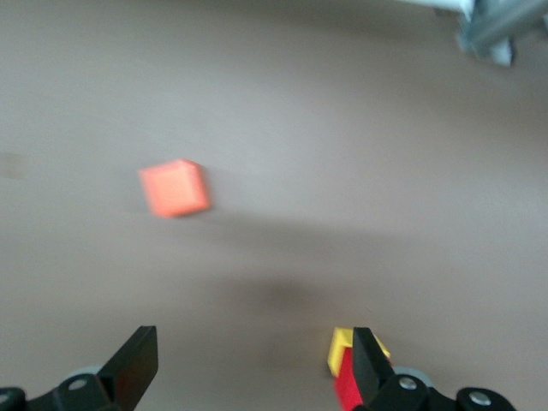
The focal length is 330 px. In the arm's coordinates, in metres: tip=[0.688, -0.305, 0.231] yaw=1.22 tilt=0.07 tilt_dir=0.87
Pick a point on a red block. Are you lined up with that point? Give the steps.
Red block: pixel (347, 391)
Spot straight below the gripper: (256, 239)
Error right in the image ≈ 0.091 m
Error up in the image ≈ -0.146 m
Image right, in the arm's axes = (cos(yaw), sin(yaw)) = (cos(1.22), sin(1.22)) = (0.344, 0.939)
Image up, in the arm's axes = (-sin(yaw), cos(yaw)) = (-0.939, 0.344)
Move = error right · image right + error up · image up = 0.091 · (0.344, 0.939) + (-0.146) · (-0.939, 0.344) = (0.168, 0.035) m
Target = tip + move = (0.688, -0.305) + (0.168, 0.035) = (0.856, -0.270) m
Distance to move = √(0.168² + 0.035²) = 0.172 m
Lined up (within 0.02 m)? 0.172 ≥ 0.02, so no
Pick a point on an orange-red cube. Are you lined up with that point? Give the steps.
Orange-red cube: pixel (174, 186)
Spot straight below the gripper: (256, 239)
Error right in the image ≈ -0.082 m
Error up in the image ≈ 0.068 m
Image right, in the arm's axes = (cos(yaw), sin(yaw)) = (cos(1.22), sin(1.22)) = (0.344, 0.939)
Image up, in the arm's axes = (-sin(yaw), cos(yaw)) = (-0.939, 0.344)
Move = error right · image right + error up · image up = -0.082 · (0.344, 0.939) + 0.068 · (-0.939, 0.344) = (-0.092, -0.054) m
Target = tip + move = (0.688, -0.305) + (-0.092, -0.054) = (0.596, -0.359) m
Distance to move = √((-0.092)² + (-0.054)²) = 0.107 m
Lined up (within 0.02 m)? 0.107 ≥ 0.02, so no
